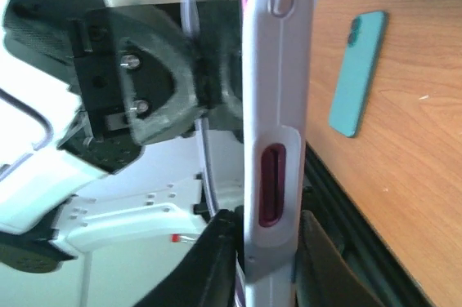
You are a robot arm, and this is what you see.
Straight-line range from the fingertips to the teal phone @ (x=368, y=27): 0.33 meters.
